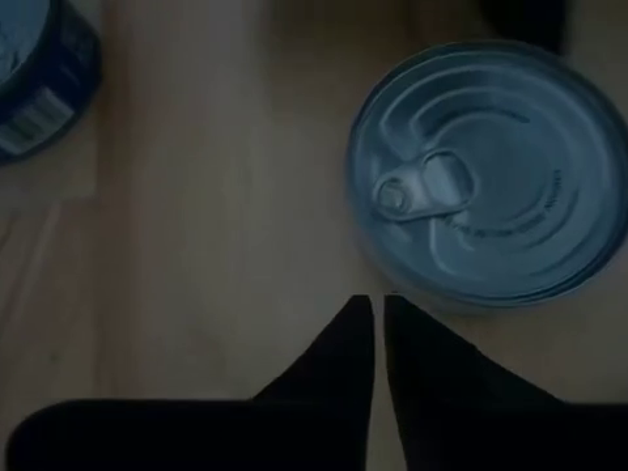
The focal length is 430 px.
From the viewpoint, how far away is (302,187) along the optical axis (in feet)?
0.492

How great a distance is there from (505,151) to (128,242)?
129mm

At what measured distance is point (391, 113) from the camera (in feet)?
0.425

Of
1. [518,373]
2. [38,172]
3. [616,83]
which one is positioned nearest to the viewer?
[518,373]

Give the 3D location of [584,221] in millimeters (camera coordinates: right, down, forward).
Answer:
(81, -4, 122)

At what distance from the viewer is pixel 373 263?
0.138 m

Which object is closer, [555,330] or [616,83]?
[555,330]

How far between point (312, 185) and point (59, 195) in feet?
0.312

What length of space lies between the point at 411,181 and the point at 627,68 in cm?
10.3

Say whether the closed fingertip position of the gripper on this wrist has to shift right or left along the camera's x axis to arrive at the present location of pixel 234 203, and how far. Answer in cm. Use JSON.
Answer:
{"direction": "left", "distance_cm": 4.4}

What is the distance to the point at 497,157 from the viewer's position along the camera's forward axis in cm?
13.1

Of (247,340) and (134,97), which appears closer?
(247,340)

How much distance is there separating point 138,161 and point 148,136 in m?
0.012

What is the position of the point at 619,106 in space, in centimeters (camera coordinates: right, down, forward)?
(11.0, -4.7, 14.6)

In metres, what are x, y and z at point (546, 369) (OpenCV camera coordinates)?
(0.069, 0.040, 0.122)

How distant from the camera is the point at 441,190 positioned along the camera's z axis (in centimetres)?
12.9

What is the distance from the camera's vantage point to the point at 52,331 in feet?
0.466

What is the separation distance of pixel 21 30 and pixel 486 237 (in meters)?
0.175

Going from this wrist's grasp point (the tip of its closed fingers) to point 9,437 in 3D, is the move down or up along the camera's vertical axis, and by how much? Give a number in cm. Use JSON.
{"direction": "down", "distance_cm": 4.2}

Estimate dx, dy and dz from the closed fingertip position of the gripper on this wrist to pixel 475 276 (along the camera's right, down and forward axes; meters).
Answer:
(0.031, -0.007, 0.015)

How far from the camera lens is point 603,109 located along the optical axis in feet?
0.403

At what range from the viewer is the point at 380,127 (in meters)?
0.128

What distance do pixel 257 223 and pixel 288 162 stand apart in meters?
0.026

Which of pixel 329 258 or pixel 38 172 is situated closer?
pixel 329 258

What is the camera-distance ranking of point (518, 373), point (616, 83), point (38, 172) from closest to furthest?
point (518, 373), point (616, 83), point (38, 172)

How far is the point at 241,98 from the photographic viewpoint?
17.2cm

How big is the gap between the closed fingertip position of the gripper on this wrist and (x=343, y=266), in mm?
32
